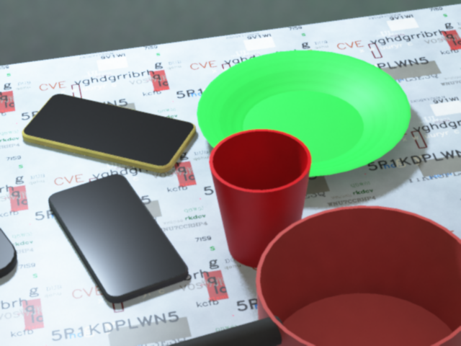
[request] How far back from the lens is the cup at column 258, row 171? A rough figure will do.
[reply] 125 cm
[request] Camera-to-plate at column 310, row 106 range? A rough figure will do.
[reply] 141 cm
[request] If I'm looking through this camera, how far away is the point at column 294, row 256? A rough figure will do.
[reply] 115 cm
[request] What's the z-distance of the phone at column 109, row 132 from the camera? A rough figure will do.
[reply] 138 cm
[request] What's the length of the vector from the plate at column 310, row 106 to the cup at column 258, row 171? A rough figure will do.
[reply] 18 cm
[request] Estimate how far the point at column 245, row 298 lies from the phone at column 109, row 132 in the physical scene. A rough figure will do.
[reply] 26 cm
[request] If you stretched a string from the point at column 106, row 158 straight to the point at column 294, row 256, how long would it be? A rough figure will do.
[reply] 28 cm
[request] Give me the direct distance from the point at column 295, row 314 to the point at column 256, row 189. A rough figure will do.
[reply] 13 cm
